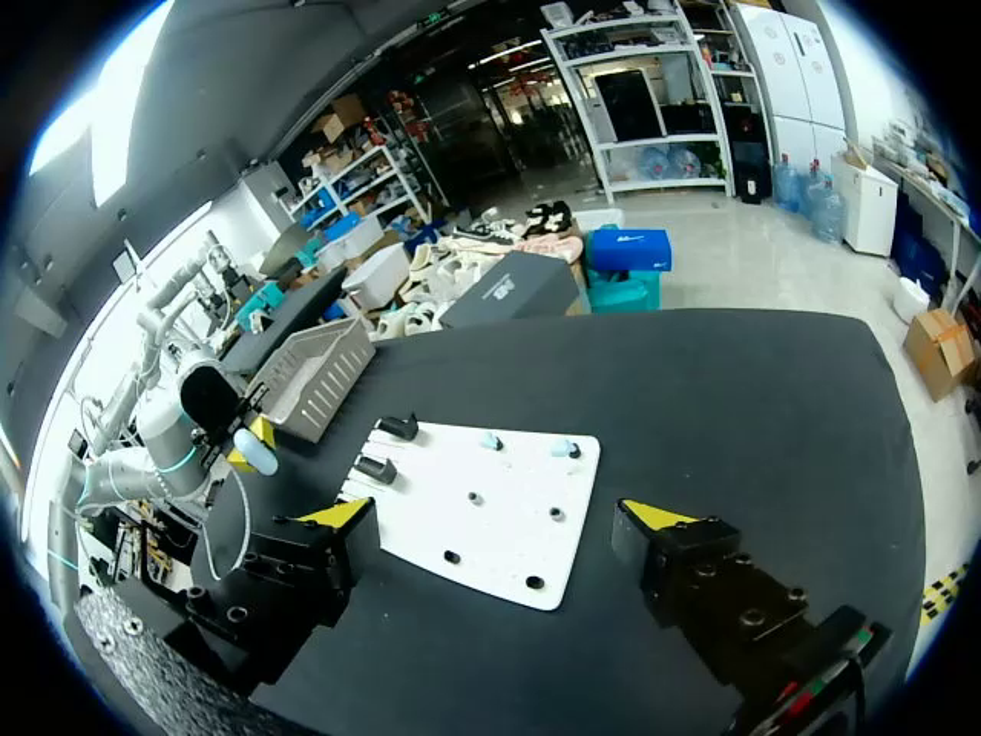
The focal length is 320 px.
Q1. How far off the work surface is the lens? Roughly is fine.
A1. 264 mm

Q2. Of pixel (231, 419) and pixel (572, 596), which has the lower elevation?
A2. pixel (572, 596)

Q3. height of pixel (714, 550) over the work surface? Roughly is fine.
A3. 181 mm

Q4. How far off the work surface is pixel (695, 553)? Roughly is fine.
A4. 183 mm

